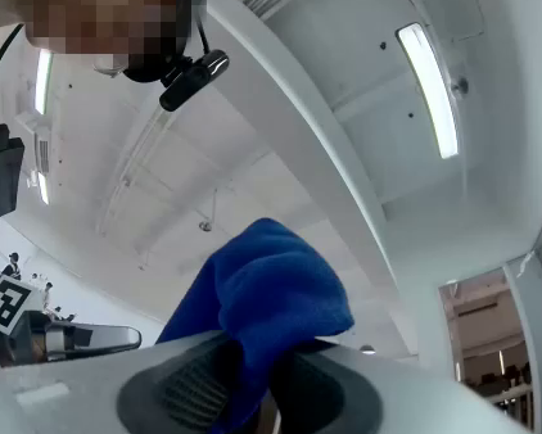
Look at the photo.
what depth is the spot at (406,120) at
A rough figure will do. 210 centimetres
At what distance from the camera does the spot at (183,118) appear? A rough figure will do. 236 centimetres
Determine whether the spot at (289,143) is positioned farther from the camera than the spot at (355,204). No
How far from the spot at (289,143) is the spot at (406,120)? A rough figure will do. 219 centimetres
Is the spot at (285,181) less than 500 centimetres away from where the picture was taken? Yes
